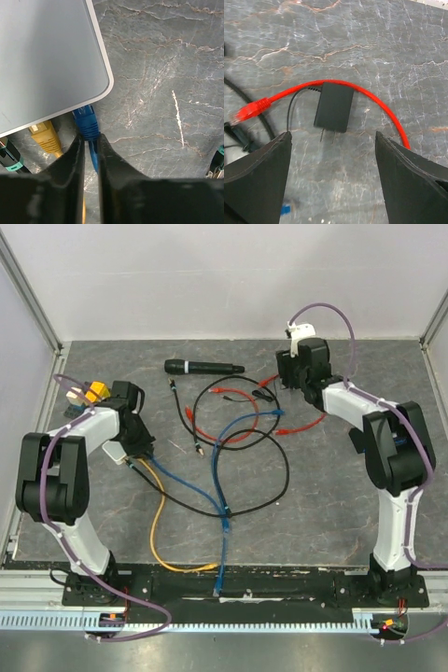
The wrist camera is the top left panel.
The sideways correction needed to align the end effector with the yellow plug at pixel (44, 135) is 3 centimeters to the left.
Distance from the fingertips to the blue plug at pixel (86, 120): 3 centimeters.
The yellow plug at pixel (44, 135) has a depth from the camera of 13 centimeters.
